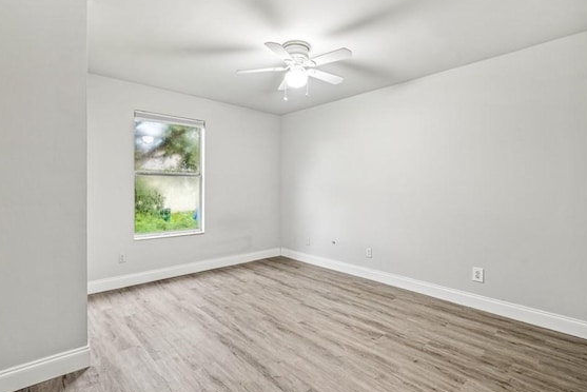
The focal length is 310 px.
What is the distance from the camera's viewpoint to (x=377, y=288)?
149 inches

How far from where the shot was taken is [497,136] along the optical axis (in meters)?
2.97

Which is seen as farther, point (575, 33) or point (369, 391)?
point (575, 33)

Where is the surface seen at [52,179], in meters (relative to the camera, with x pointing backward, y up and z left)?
(-1.99, 0.10, 1.54)

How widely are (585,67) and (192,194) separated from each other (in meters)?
4.47

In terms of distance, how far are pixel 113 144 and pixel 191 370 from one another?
2797 mm

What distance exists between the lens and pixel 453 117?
329 cm

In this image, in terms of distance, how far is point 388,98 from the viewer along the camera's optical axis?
3876 millimetres

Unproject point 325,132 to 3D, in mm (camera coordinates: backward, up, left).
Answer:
(-4705, 976, -488)

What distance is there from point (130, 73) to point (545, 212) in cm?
440

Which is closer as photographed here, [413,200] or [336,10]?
[336,10]

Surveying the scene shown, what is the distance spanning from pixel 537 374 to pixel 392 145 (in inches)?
102

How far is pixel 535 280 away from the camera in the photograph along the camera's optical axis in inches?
109

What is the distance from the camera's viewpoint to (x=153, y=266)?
405 cm

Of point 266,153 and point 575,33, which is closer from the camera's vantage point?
point 575,33

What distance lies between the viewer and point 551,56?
8.64 feet

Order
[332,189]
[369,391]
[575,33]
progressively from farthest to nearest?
[332,189] > [575,33] > [369,391]

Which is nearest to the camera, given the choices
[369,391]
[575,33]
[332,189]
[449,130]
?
[369,391]

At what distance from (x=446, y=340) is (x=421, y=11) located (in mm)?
2524

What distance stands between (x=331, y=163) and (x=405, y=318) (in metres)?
2.42

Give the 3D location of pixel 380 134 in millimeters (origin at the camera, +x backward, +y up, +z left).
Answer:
(-3988, 802, -1140)

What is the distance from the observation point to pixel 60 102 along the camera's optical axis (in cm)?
201

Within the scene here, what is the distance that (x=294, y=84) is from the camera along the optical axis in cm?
274
